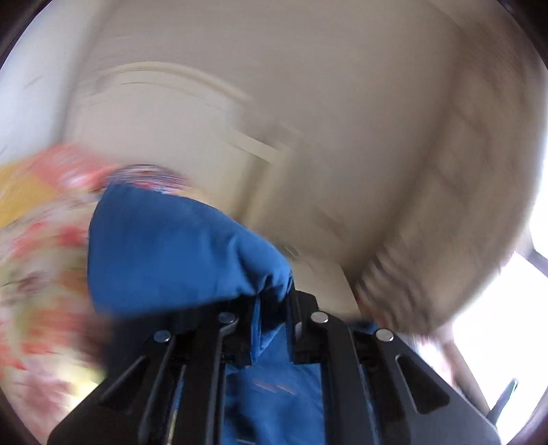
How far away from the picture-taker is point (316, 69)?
2.604ft

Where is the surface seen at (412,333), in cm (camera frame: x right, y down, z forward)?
(51.4, 40.1, 58.2)

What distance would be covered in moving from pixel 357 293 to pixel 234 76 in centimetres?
118.3

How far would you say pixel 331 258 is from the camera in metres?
1.095

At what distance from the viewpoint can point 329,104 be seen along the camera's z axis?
2.809 feet

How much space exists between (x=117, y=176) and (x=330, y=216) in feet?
3.257

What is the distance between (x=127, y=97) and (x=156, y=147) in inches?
15.57

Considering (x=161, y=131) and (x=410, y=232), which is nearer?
(x=410, y=232)

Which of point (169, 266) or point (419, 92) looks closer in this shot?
point (169, 266)

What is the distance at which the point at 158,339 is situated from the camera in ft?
0.186

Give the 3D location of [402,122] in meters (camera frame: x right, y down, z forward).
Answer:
(0.664, -0.529, 0.847)

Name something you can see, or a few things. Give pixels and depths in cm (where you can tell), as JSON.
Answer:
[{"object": "headboard", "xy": [164, 113], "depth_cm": 85.3}, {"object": "blue garment", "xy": [178, 246]}]

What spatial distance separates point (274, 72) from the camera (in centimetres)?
81.0

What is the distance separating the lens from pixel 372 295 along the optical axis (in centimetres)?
82.6

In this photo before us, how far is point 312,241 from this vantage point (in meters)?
1.103

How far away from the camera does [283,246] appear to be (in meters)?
0.982

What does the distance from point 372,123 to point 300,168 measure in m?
0.438
